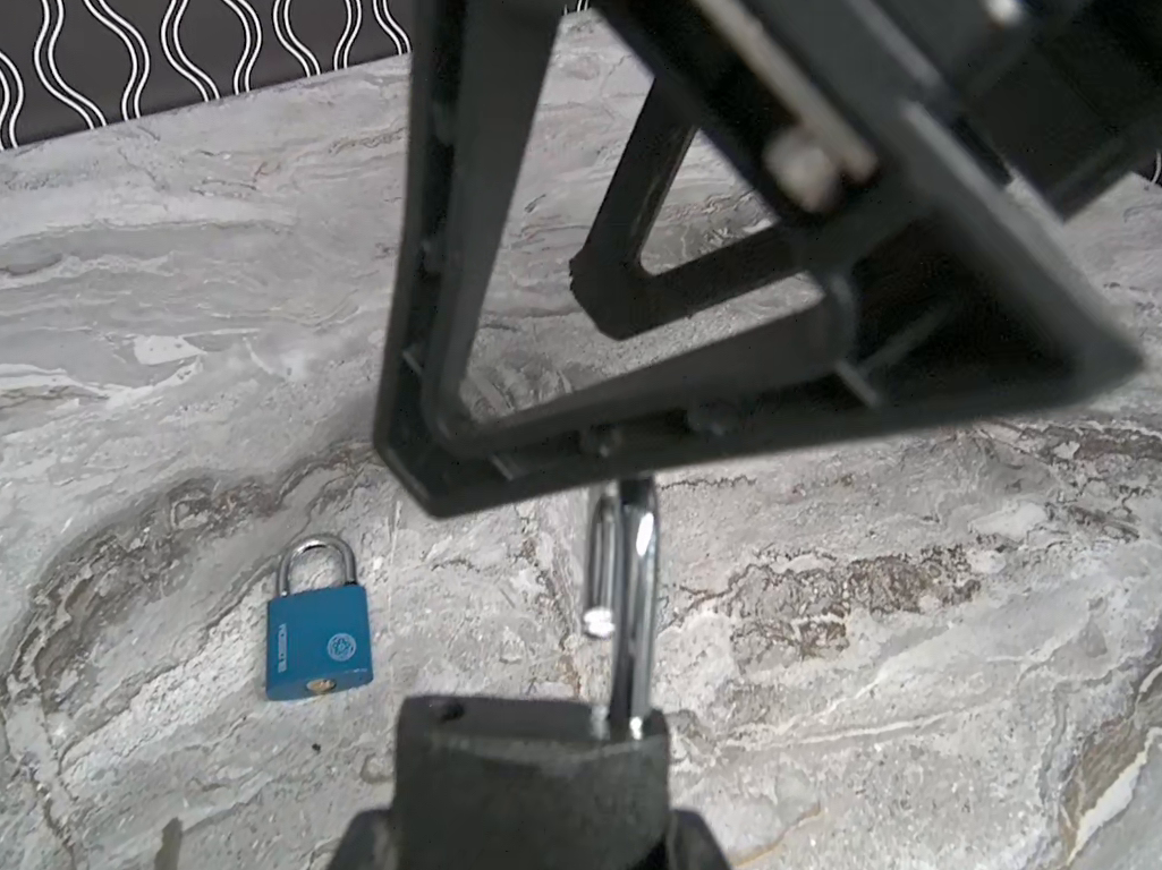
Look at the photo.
To centre the small blue padlock at pixel (317, 622) in the photo, should the small blue padlock at pixel (317, 622) be slid right or left, as seen from the camera?
Right

If a hook dragged the small blue padlock at pixel (317, 622) horizontally until it lined up with the picture's centre, would it move left or right?
Right

